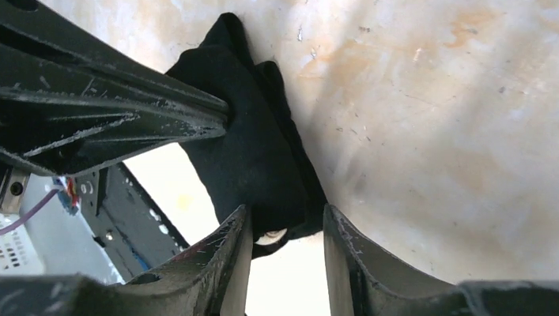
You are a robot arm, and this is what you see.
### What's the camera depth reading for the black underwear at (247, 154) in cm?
14.7 cm.

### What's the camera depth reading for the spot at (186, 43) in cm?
21.7 cm.

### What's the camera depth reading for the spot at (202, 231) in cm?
24.9 cm.

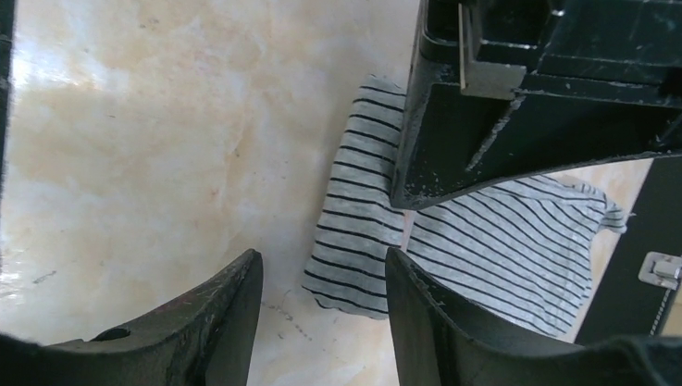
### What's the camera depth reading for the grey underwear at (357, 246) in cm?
16.3 cm.

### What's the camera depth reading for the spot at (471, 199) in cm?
19.4 cm.

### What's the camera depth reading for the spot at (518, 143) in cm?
11.8 cm.

